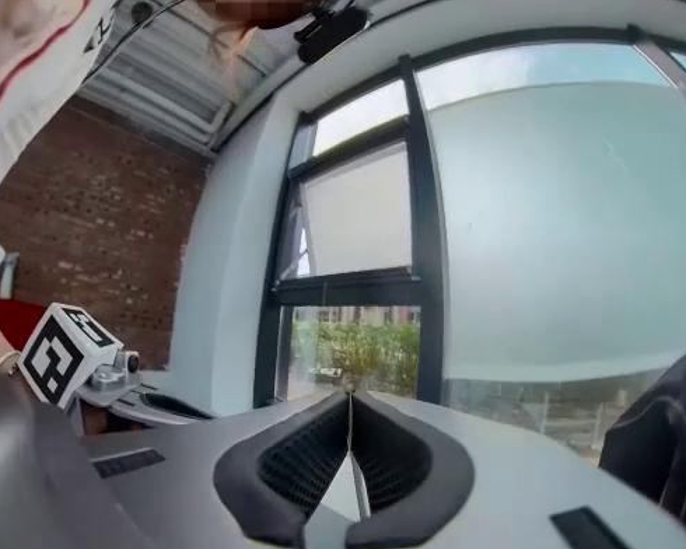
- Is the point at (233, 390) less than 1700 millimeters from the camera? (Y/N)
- Y.
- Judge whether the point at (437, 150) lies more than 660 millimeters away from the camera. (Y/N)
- Y.
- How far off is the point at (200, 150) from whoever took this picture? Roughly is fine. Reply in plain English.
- Along the camera's viewing axis, the point at (200, 150) is 1901 millimeters out.
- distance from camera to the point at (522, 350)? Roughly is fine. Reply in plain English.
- The distance from the camera to the point at (522, 350) is 538 millimeters.
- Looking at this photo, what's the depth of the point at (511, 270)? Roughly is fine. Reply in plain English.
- The point at (511, 270) has a depth from the camera of 623 millimeters.
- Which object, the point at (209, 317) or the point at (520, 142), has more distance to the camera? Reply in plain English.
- When the point at (209, 317) and the point at (520, 142) are compared by camera distance, the farther is the point at (209, 317).
